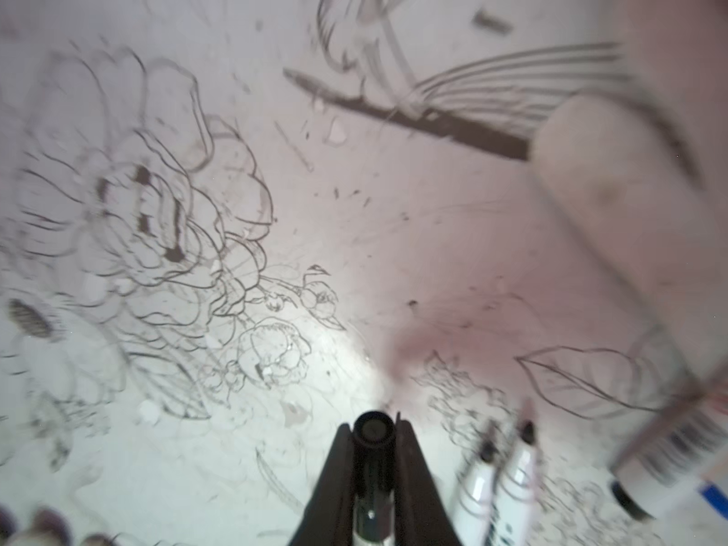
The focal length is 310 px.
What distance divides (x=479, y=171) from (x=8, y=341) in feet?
0.723

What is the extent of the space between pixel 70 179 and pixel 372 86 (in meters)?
0.123

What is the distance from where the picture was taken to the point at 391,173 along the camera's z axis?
0.099 m

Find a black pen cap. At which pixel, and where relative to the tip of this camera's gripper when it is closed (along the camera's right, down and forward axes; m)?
[373, 432], offset (0.000, -0.008, -0.011)

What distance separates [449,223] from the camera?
10.0 cm

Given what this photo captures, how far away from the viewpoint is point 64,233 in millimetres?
129

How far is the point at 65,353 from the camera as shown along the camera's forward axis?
0.146 m

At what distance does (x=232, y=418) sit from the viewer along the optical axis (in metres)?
0.137

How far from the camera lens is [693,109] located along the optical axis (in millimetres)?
71

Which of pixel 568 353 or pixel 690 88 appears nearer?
pixel 690 88

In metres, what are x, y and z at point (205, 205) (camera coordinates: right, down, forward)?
(-0.058, -0.023, 0.114)

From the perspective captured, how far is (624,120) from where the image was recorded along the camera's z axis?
0.079 meters

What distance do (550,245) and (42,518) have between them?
0.952ft

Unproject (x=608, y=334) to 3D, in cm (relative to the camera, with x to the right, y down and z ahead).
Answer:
(8.0, 1.9, 9.9)

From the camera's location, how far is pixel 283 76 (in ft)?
0.321

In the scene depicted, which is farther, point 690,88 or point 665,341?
point 665,341

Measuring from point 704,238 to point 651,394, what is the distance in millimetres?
51

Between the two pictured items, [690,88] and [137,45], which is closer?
[690,88]
